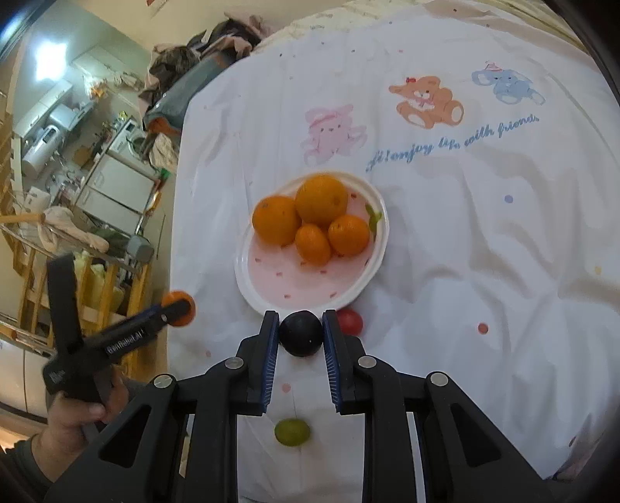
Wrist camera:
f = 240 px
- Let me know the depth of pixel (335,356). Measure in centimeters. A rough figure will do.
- 8 cm.
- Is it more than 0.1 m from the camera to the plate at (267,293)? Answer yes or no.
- Yes.
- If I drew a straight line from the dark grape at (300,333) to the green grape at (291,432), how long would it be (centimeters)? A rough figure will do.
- 14 cm.
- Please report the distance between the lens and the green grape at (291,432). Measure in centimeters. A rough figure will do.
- 18 cm.
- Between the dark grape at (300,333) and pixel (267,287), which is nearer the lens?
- The dark grape at (300,333).
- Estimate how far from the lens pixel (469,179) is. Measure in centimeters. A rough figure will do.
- 20 cm.
